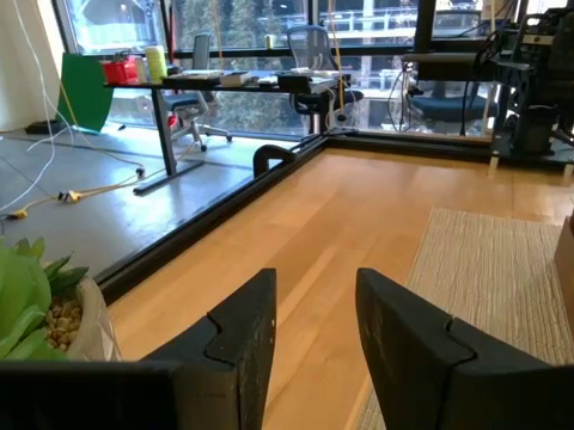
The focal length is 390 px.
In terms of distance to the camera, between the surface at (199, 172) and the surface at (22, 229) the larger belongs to the surface at (199, 172).
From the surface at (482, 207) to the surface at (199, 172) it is 9.8 feet.
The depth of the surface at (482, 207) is 1.7 feet.
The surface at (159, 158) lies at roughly 11.6 feet from the camera.
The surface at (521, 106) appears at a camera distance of 2.0 feet.
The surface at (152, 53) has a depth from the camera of 8.8 feet.
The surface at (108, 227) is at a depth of 8.0 feet.
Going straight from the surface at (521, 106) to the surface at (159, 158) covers 10.9 feet.
